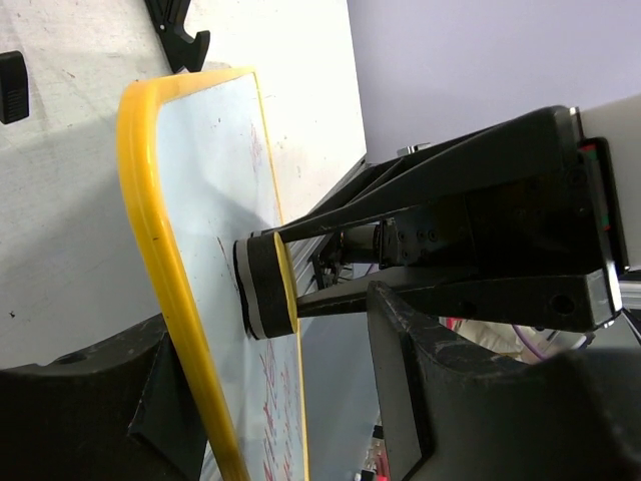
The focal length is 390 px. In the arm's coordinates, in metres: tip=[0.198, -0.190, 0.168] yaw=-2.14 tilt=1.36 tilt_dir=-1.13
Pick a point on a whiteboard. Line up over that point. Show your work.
Whiteboard: pixel (215, 180)
Where the gripper would land: (34, 284)
Offset right in the picture ≈ -0.031 m, ignoring height (the point only appears right of the landing spot because of the viewpoint)
Offset up in the picture ≈ 0.036 m
Picture right, in the arm's axes = (cos(yaw), sin(yaw)) = (cos(-2.14), sin(-2.14)) = (-0.539, -0.842)
Picture up, in the arm's axes = (-sin(yaw), cos(yaw)) = (0.842, -0.539)
Move = offset right × picture right + offset up × picture up = -0.031 × (-0.539, -0.842) + 0.036 × (0.842, -0.539) = (0.047, 0.007) m
Goal = tip + move = (0.198, -0.190) + (0.047, 0.007) = (0.245, -0.183) m
Distance to move = √(0.047² + 0.007²) = 0.048 m
Lined up before moving (within 0.02 m)? 0.048 ≥ 0.02, so no
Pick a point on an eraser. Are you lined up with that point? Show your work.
Eraser: pixel (265, 286)
Where the gripper would land: (34, 284)
Offset right in the picture ≈ -0.008 m, ignoring height (the point only appears right of the landing spot because of the viewpoint)
Offset up in the picture ≈ 0.001 m
Picture right, in the arm's axes = (cos(yaw), sin(yaw)) = (cos(-2.14), sin(-2.14)) = (-0.539, -0.842)
Picture up, in the arm's axes = (-sin(yaw), cos(yaw)) = (0.842, -0.539)
Move = offset right × picture right + offset up × picture up = -0.008 × (-0.539, -0.842) + 0.001 × (0.842, -0.539) = (0.005, 0.006) m
Goal = tip + move = (0.198, -0.190) + (0.005, 0.006) = (0.203, -0.184) m
Distance to move = √(0.005² + 0.006²) = 0.008 m
Lined up (within 0.02 m)? 0.008 < 0.02, so yes
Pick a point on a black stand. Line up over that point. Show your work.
Black stand: pixel (180, 40)
Where the gripper would land: (34, 284)
Offset right in the picture ≈ 0.074 m
Offset up in the picture ≈ 0.176 m
Picture right, in the arm's axes = (cos(yaw), sin(yaw)) = (cos(-2.14), sin(-2.14)) = (-0.539, -0.842)
Picture up, in the arm's axes = (-sin(yaw), cos(yaw)) = (0.842, -0.539)
Move = offset right × picture right + offset up × picture up = 0.074 × (-0.539, -0.842) + 0.176 × (0.842, -0.539) = (0.108, -0.157) m
Goal = tip + move = (0.198, -0.190) + (0.108, -0.157) = (0.306, -0.347) m
Distance to move = √(0.108² + (-0.157)²) = 0.191 m
Lined up before moving (within 0.02 m)? 0.191 ≥ 0.02, so no
